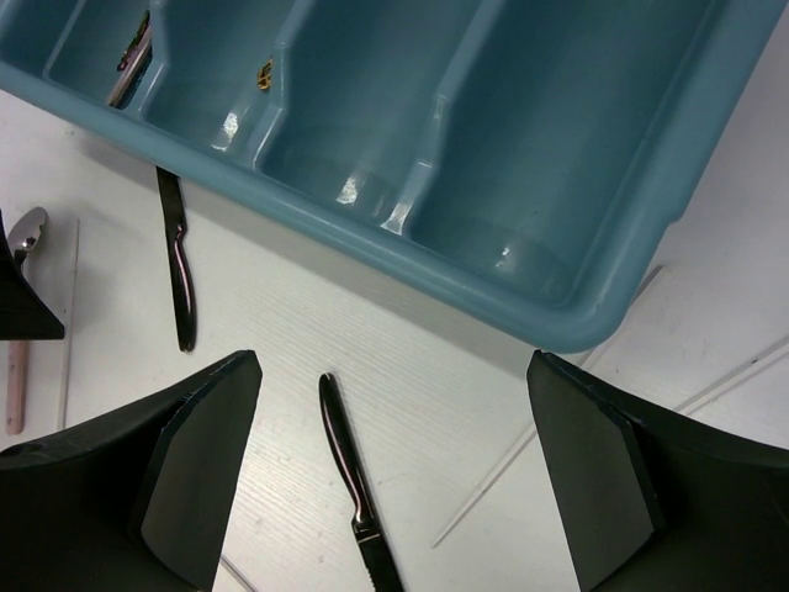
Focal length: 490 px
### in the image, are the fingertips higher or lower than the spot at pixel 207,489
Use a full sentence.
The fingertips are higher in the image.

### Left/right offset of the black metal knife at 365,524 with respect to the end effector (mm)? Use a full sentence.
The lateral offset of the black metal knife at 365,524 from the gripper fingertips is 17 millimeters to the left.

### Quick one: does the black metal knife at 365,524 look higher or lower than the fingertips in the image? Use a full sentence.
The black metal knife at 365,524 is lower in the image.

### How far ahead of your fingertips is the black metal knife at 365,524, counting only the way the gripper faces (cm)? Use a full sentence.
In the gripper's forward direction, the gap from the tips to the black metal knife at 365,524 measures 1.5 centimeters.

